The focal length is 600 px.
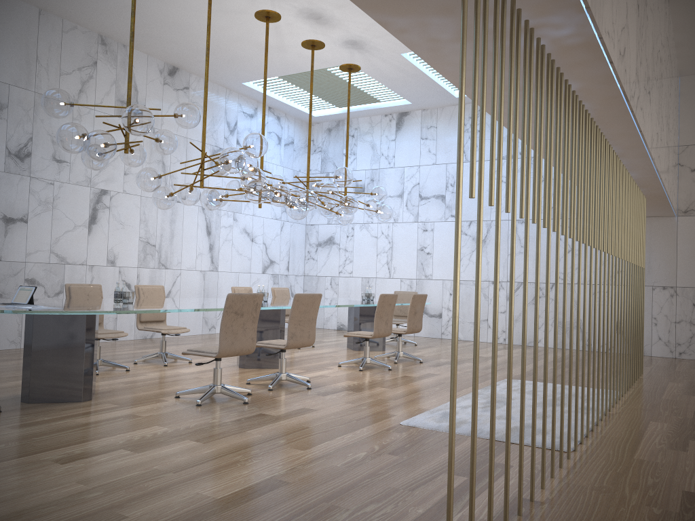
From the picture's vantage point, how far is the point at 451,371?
2.18 m

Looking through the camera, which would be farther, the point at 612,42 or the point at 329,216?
the point at 329,216

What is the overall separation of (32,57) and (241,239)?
17.2ft

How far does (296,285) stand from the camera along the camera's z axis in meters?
14.5

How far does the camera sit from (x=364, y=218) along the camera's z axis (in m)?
13.9

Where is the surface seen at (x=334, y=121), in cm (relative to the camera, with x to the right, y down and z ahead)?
(-30, -336, 1448)

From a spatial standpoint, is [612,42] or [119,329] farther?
[119,329]

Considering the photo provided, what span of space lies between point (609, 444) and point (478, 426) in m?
0.96

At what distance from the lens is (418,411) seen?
17.6ft

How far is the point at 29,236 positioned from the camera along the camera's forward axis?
8782 millimetres

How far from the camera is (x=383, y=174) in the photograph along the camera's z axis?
13.7 meters

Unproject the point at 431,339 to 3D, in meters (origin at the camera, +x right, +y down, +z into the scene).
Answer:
(1.74, 1.64, 12.51)

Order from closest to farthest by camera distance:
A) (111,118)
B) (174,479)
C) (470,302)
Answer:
(174,479) < (111,118) < (470,302)

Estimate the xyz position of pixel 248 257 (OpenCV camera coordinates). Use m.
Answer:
(-2.12, -0.07, 12.95)

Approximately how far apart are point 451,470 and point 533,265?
33.7ft

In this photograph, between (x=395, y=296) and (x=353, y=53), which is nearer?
(x=395, y=296)

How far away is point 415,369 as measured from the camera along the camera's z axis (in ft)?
26.3

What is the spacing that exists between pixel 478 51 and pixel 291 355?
7208 millimetres

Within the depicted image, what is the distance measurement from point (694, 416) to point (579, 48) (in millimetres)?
3901

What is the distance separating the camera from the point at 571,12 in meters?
2.98

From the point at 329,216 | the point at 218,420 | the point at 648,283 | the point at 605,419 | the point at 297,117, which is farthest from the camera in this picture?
the point at 297,117

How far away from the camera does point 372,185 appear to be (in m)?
13.9

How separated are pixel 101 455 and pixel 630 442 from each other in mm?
3723
